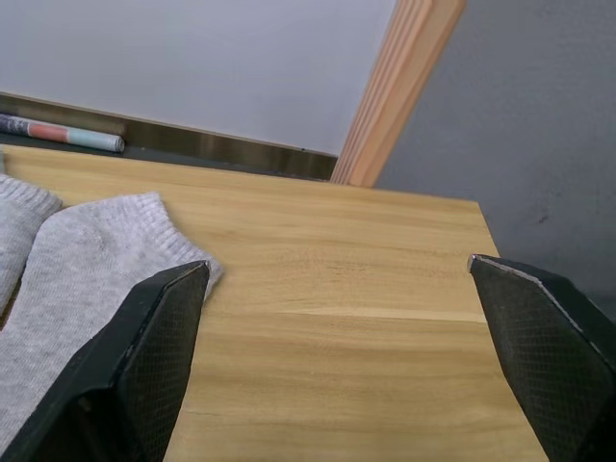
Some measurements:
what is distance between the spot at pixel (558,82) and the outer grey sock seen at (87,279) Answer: 22.4 inches
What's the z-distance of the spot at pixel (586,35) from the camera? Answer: 17.2 inches
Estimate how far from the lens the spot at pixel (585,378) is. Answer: 2.5 inches
